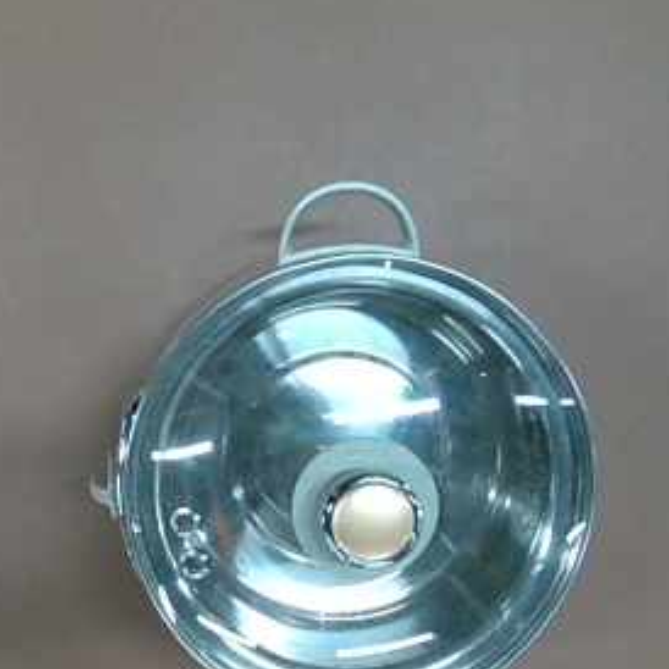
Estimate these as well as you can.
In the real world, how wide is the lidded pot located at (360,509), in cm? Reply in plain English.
24.4 cm wide.

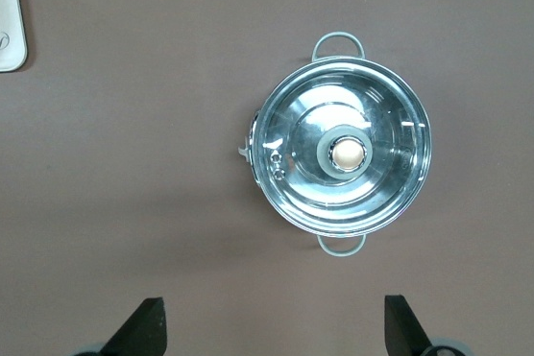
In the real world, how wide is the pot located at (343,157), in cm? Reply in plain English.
24.0 cm wide.

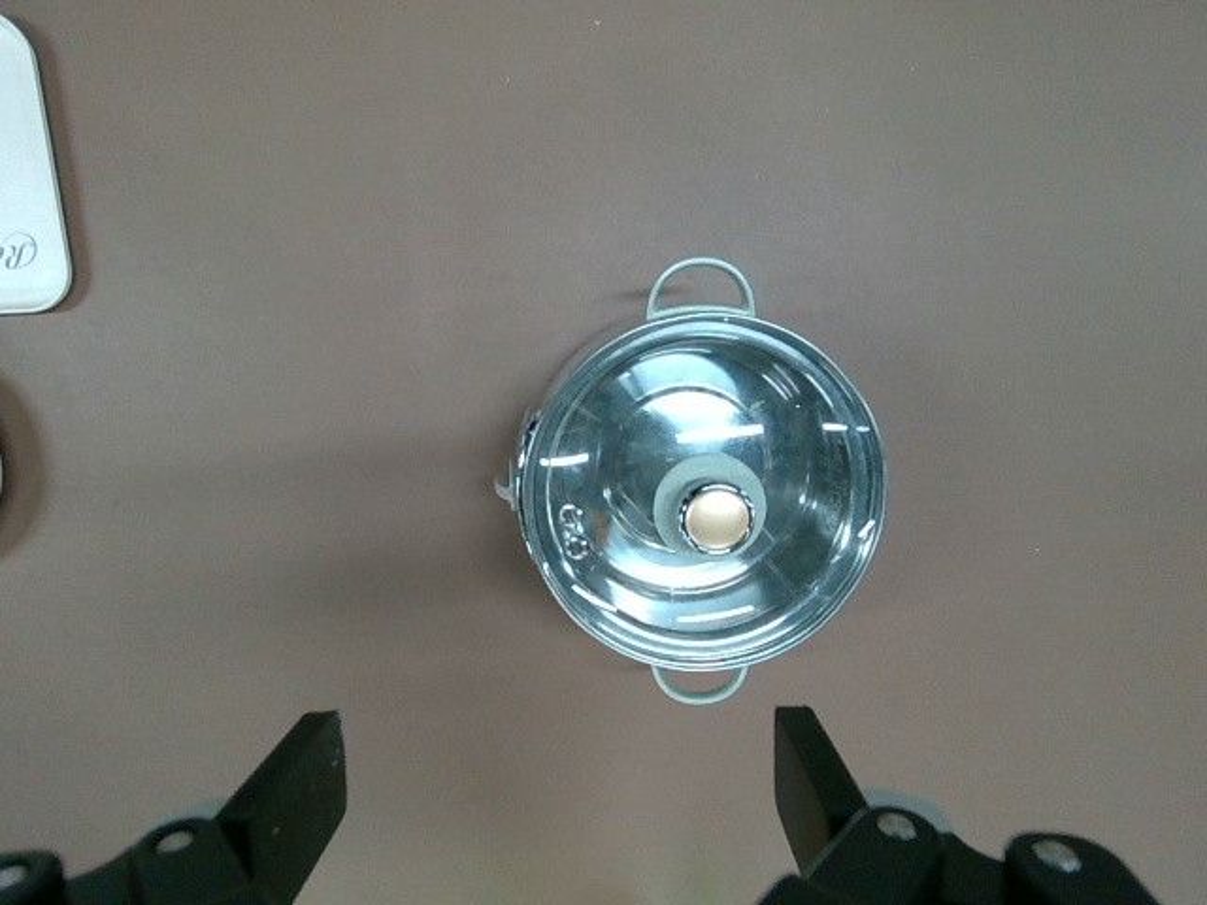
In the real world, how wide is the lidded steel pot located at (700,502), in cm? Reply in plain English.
23.7 cm wide.

